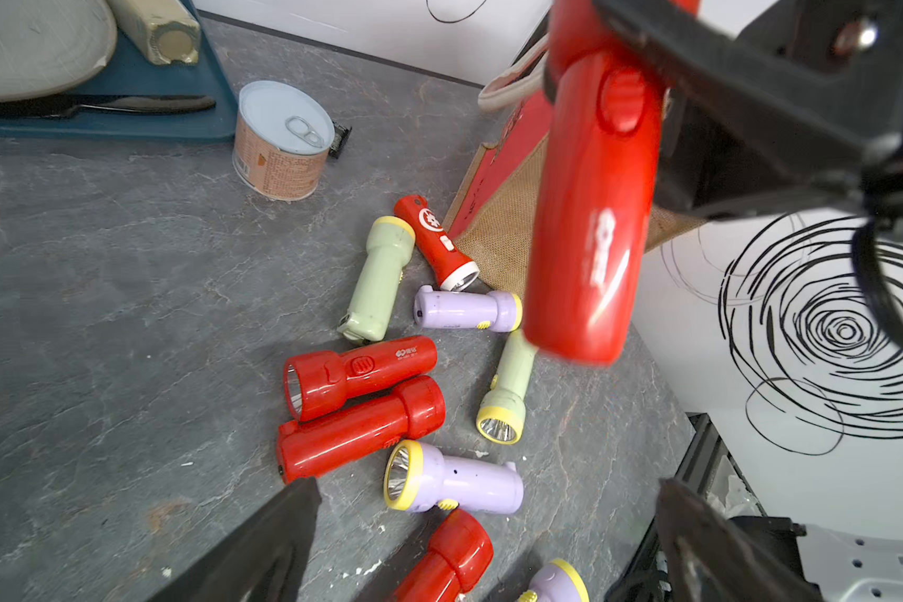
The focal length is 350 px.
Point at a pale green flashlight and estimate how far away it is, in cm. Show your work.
Location: (362, 327)
Edges: (360, 274), (398, 287)
Size in the image = sqrt((398 - 360)^2 + (287 - 274)^2) = 40 px
Physical size ≈ 3.5 cm
Depth = focal length * physical size / size in the image = 350 * 3.5 / 40 = 30.6 cm
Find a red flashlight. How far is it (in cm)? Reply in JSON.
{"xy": [328, 377], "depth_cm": 25.2}
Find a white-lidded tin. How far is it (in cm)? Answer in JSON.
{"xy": [286, 127], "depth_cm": 30.6}
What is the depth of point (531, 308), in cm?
10.4
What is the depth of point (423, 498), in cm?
26.2
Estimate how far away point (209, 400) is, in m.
0.244
